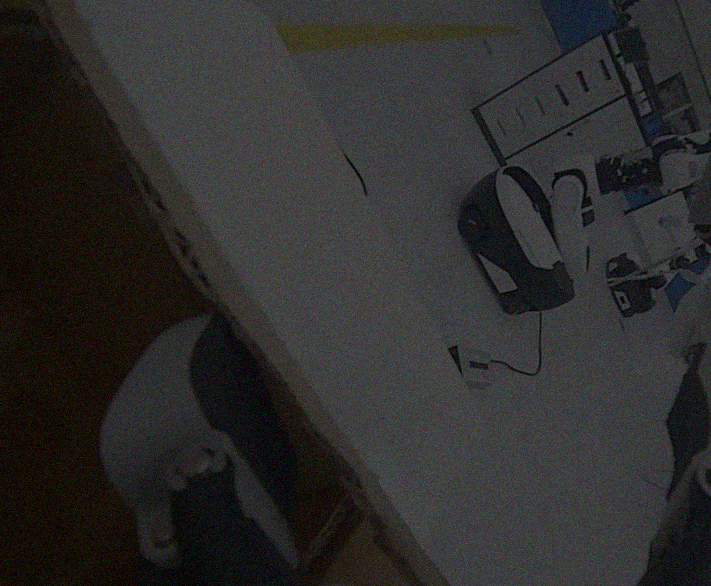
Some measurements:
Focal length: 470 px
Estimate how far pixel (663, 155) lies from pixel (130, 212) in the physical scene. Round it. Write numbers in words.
two hundred centimetres
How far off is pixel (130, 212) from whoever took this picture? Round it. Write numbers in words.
twenty-two centimetres
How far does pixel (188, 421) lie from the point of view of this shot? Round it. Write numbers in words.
nine centimetres
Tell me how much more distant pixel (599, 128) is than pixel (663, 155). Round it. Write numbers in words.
seventy-one centimetres
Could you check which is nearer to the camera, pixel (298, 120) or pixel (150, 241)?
pixel (150, 241)
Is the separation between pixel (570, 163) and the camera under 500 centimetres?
yep
